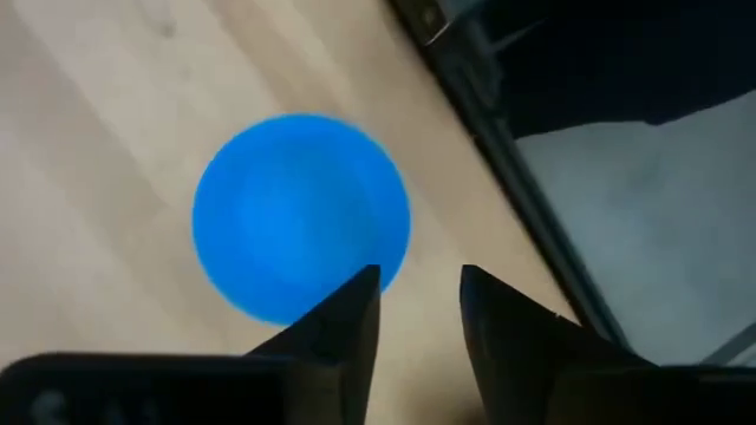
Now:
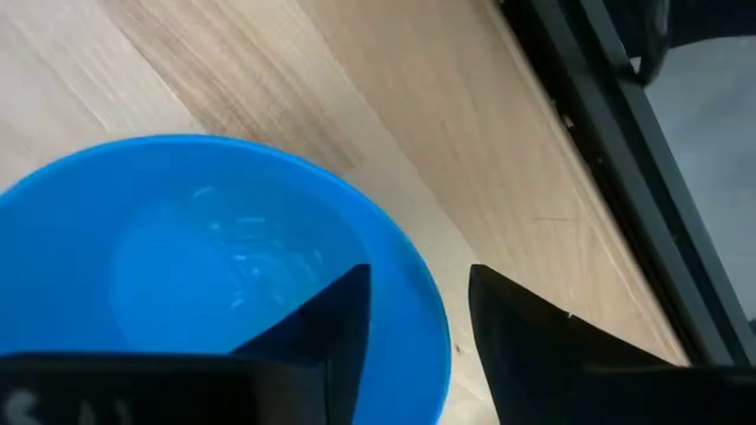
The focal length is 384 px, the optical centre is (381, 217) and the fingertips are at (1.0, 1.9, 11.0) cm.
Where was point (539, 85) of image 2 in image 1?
[461, 124]
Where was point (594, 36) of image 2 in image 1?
[474, 90]
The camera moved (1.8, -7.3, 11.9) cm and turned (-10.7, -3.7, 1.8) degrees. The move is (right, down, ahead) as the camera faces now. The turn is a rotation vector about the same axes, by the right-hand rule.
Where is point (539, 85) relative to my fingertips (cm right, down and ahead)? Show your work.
In image 1: (461, 124)
Lens distortion: small
Without the rotation = (461, 124) rotated by (10.7, 3.7, -1.8) degrees = (489, 38)
Disparity in x = 489 - 539 = -50 px
Pixels from centre = 489 - 381 = 108 px
Depth = (focal length · move right - pixels from centre · move ahead) / disparity = (384 · 1.8 - 108 · 11.9) / (-50) = (691.2 - 1285.2) / (-50) = -594 / (-50) = 11.9 cm
Right of the camera = (x - centre x) · depth / focal length = (539 - 381) · 11.9 / 384 = 4.9 cm
Down from the camera = (y - centre y) · depth / focal length = (85 - 217) · 11.9 / 384 = -4.1 cm
Offset = (right, down, depth) - fingertips = (4.9, -4.1, 11.9) - (1.0, 1.9, 11.0) = (3.9, -6.0, 0.9) cm
Would the fingertips close on that exact spot? no
